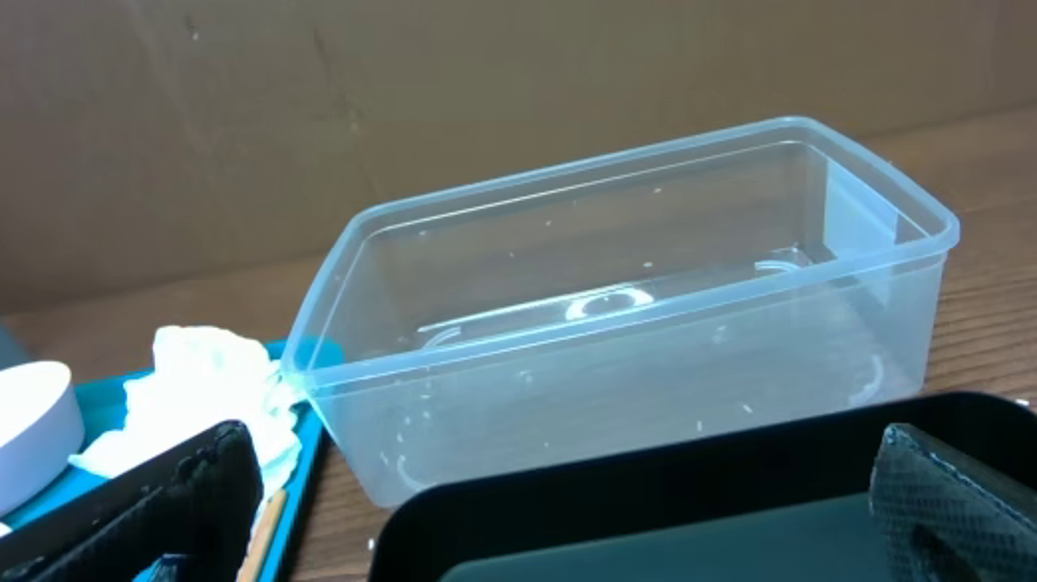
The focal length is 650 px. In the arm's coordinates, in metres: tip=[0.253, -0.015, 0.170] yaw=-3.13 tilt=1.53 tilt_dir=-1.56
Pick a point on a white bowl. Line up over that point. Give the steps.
White bowl: pixel (18, 434)
Where the gripper would land: below the image
Gap right in the image: about -0.337 m
Gap up in the image: about 0.197 m
Image right, in the arm's axes = (cos(yaw), sin(yaw)) = (cos(-3.13), sin(-3.13)) = (-1.000, -0.012)
Image up, in the arm's axes = (-sin(yaw), cos(yaw)) = (0.012, -1.000)
Move = gap right * image right + gap up * image up = -0.337 * (-1.000, -0.012) + 0.197 * (0.012, -1.000) = (0.339, -0.193) m
New position = tip + move = (0.253, -0.015) + (0.339, -0.193) = (0.592, -0.208) m
Distance to move = sqrt(0.339^2 + (-0.193)^2) = 0.390 m
Lined up before moving (within 0.02 m)? 0.390 >= 0.02, so no
